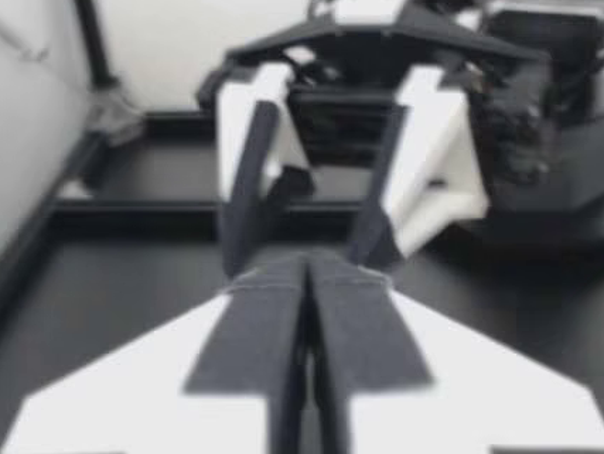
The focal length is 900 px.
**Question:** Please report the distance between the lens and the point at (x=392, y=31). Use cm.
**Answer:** 31 centimeters

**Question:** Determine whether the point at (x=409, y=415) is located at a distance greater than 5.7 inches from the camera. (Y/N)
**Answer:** N

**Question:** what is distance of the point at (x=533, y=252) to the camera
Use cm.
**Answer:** 62 centimeters

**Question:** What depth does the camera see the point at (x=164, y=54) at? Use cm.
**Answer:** 94 centimeters

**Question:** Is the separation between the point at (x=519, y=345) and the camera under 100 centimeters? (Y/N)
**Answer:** Y

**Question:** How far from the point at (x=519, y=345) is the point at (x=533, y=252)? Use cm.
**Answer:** 9 centimeters

